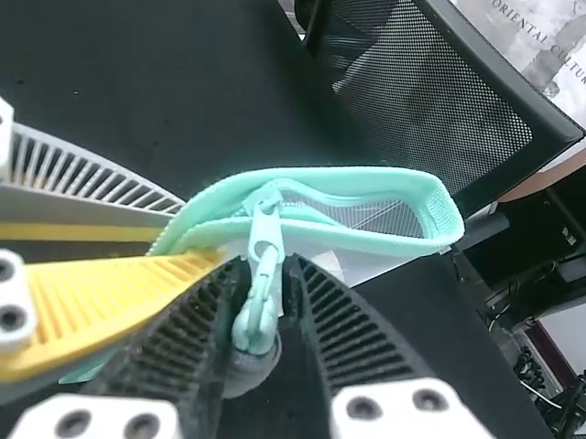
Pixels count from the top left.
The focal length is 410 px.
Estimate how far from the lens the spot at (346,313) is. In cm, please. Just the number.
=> 10.5
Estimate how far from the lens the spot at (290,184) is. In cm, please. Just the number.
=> 13.8
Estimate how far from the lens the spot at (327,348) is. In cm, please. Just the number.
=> 9.4
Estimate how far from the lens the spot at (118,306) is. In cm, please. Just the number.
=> 10.6
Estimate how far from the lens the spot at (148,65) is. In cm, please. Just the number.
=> 43.7
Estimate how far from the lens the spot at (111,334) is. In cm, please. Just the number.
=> 9.9
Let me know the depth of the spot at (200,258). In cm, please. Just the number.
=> 13.9
